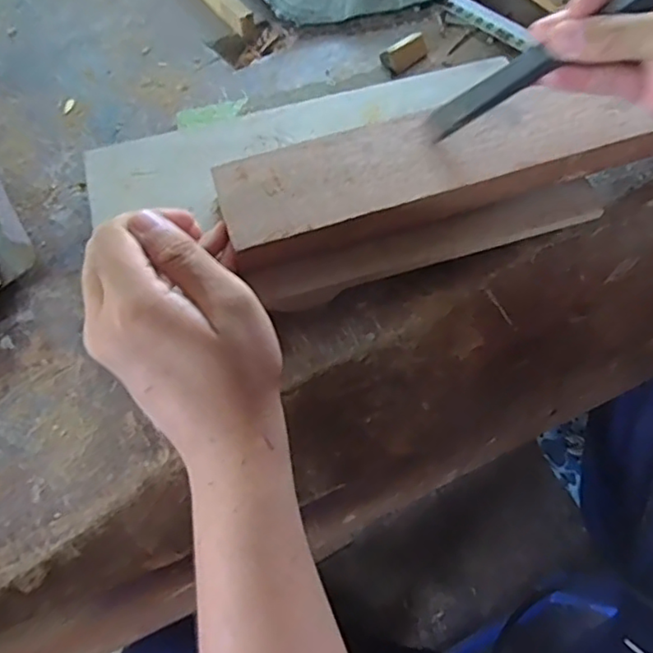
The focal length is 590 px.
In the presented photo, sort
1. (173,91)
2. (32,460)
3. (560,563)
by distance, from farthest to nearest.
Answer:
(560,563)
(173,91)
(32,460)

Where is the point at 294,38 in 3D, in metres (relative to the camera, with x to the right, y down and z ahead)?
(-0.026, -0.237, 0.480)

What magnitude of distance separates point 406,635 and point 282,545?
2.359 ft

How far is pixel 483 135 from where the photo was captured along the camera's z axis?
0.35 m

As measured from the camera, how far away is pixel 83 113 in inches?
17.46

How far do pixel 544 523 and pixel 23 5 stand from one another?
0.97 metres

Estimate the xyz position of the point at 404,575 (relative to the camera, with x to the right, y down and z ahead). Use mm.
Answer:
(120, 377, 918)

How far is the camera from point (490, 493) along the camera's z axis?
0.99 metres

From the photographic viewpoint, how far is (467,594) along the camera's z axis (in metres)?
0.91

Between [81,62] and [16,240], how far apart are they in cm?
19.2

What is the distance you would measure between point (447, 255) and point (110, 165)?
0.738 feet

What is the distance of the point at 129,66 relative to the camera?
1.524ft

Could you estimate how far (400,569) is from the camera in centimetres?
92.2

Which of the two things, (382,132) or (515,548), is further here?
(515,548)

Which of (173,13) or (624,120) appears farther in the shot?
(173,13)

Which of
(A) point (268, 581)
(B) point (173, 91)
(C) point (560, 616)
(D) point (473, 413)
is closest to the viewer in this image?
(A) point (268, 581)

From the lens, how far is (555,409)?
1.467ft

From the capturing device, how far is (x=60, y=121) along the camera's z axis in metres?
0.44

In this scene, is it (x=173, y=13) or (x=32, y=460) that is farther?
(x=173, y=13)

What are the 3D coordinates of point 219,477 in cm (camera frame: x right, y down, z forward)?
(-4.8, 6.8, 27.5)

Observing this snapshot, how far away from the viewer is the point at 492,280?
368mm

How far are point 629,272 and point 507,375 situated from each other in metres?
0.12

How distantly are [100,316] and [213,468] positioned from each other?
0.279 ft
